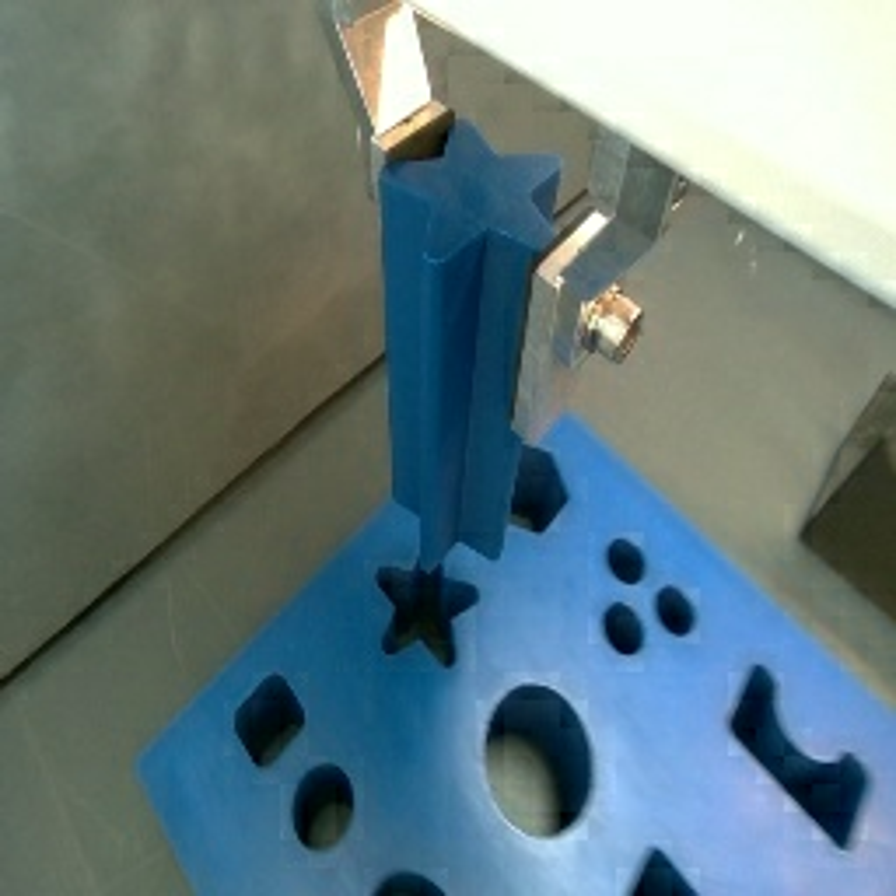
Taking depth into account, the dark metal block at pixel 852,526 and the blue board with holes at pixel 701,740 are 16cm apart.
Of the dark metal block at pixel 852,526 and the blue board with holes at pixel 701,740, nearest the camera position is the blue board with holes.
